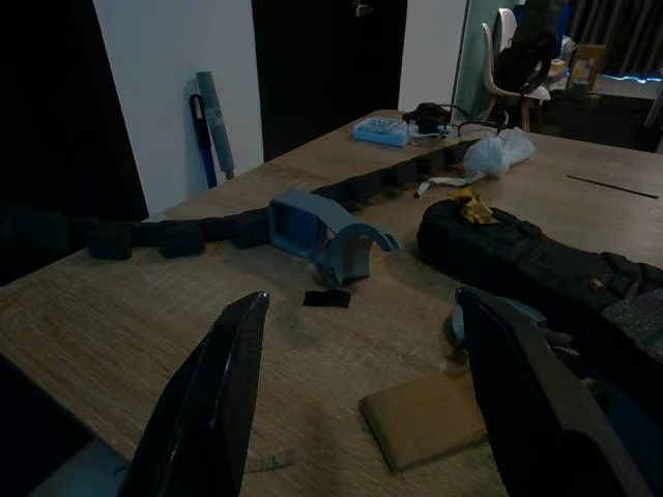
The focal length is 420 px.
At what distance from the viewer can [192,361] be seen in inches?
3.17

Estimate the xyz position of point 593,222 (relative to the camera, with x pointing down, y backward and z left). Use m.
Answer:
(-0.020, -0.422, -0.259)

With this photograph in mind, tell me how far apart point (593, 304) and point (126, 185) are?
0.709 m

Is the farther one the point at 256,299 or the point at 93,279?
the point at 93,279

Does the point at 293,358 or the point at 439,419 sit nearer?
the point at 439,419

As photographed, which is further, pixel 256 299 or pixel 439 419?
pixel 439 419

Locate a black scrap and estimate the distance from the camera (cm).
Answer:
[326, 298], 31.2 cm

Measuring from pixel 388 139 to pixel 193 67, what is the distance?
418mm

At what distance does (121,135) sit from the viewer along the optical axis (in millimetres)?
697

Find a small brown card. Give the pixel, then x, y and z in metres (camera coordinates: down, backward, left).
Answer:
(425, 419), at (0.092, -0.219, -0.048)

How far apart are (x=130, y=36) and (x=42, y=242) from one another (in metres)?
0.456

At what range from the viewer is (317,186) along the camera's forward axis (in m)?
0.489

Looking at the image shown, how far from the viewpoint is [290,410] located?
23.1cm

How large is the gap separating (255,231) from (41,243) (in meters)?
0.179

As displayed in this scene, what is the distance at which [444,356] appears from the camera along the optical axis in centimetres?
26.6

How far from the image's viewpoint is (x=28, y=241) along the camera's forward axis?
36.2cm

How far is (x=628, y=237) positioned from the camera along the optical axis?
0.396m

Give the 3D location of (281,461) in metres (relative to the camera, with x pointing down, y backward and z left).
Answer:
(0.105, -0.204, 0.025)

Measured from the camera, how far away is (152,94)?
732 mm
